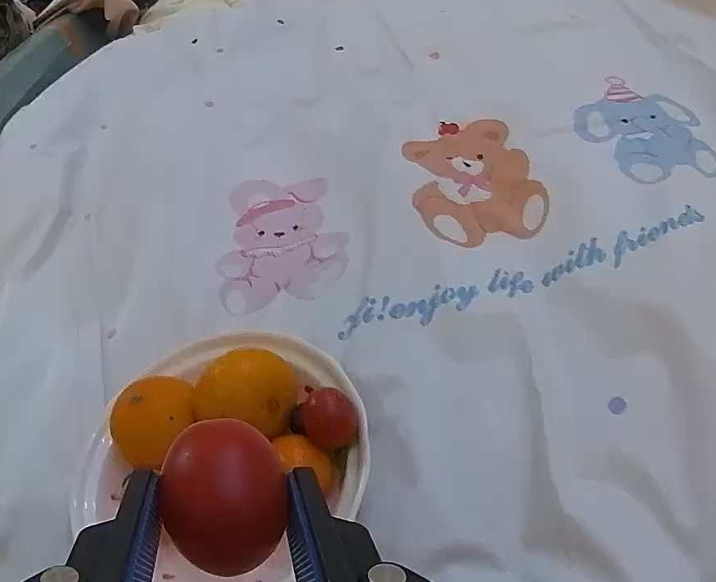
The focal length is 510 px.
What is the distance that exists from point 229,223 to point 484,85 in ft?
0.895

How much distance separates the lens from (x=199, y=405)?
0.904 ft

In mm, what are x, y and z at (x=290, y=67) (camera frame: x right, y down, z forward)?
(-68, -273, 571)

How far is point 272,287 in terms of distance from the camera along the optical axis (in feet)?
1.227

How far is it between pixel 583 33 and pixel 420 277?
0.368 meters

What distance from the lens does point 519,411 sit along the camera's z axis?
259mm

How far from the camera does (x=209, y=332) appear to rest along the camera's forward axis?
0.361 m

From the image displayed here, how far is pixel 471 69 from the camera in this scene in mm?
464

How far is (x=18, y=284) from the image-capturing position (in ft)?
1.395

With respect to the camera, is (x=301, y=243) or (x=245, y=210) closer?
(x=301, y=243)

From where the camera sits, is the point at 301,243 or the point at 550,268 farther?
the point at 301,243

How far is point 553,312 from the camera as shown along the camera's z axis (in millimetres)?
288

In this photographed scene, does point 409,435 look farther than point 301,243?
No

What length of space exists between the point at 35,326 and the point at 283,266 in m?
0.243

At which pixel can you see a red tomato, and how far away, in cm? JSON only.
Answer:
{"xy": [220, 507], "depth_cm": 9.9}

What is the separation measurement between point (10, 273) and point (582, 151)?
0.545 m

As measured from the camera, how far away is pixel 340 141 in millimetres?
457

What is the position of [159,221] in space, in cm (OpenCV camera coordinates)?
(-18.6, -7.0, 45.6)
